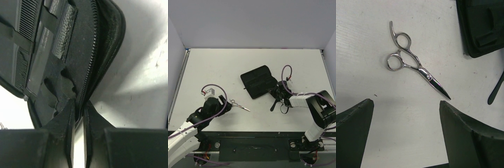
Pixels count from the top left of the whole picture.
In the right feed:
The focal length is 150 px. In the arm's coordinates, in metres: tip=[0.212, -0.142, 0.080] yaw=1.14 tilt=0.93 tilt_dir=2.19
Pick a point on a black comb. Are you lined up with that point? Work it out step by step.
Black comb: at (500, 83)
Spot straight below the gripper: (378, 92)
Offset right in the picture ~ 0.317 m
Offset up in the picture ~ -0.003 m
Picture right, in the arm's axes = (cos(yaw), sin(yaw)) = (cos(1.14), sin(1.14)) = (0.418, 0.909)
Picture up, in the arm's axes = (-sin(yaw), cos(yaw)) = (-0.909, 0.418)
Move = offset right * picture right + offset up * picture up = 0.317 * (0.418, 0.909) + (-0.003) * (-0.909, 0.418) = (0.135, 0.287) m
Goal = tip + move = (0.212, -0.142) + (0.135, 0.287) = (0.347, 0.145) m
Length of the move = sqrt(0.135**2 + 0.287**2) = 0.317 m
Lined up (within 0.02 m)? 0.317 >= 0.02, so no
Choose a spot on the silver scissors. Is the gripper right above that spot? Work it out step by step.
Silver scissors: at (418, 67)
Spot straight below the gripper: (378, 92)
Offset right in the picture ~ 0.066 m
Offset up in the picture ~ 0.035 m
Picture right, in the arm's axes = (cos(yaw), sin(yaw)) = (cos(1.14), sin(1.14)) = (0.418, 0.909)
Picture up, in the arm's axes = (-sin(yaw), cos(yaw)) = (-0.909, 0.418)
Move = offset right * picture right + offset up * picture up = 0.066 * (0.418, 0.909) + 0.035 * (-0.909, 0.418) = (-0.004, 0.075) m
Goal = tip + move = (0.212, -0.142) + (-0.004, 0.075) = (0.208, -0.067) m
Length of the move = sqrt((-0.004)**2 + 0.075**2) = 0.075 m
Lined up (within 0.02 m)? 0.075 >= 0.02, so no
